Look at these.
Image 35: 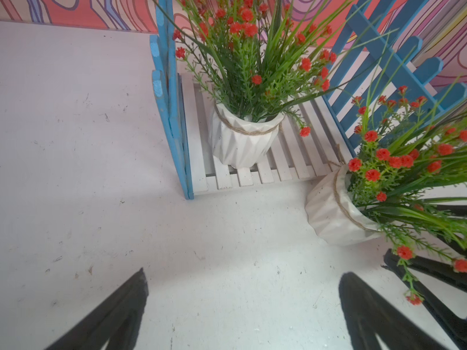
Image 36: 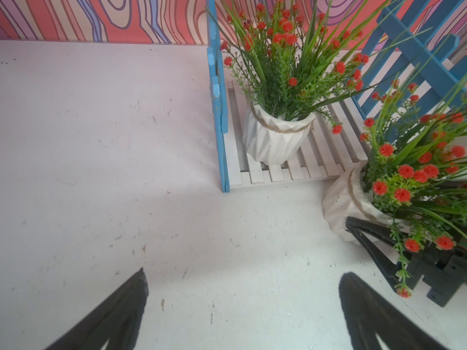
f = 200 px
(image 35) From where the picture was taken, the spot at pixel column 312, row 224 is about 275mm away.
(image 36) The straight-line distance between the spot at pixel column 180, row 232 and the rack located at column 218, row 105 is 170mm.
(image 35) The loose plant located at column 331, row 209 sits 235mm from the camera.
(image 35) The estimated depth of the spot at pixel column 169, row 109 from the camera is 135mm.
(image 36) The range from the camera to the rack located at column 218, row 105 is 158mm.
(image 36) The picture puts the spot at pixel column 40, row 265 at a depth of 231mm.
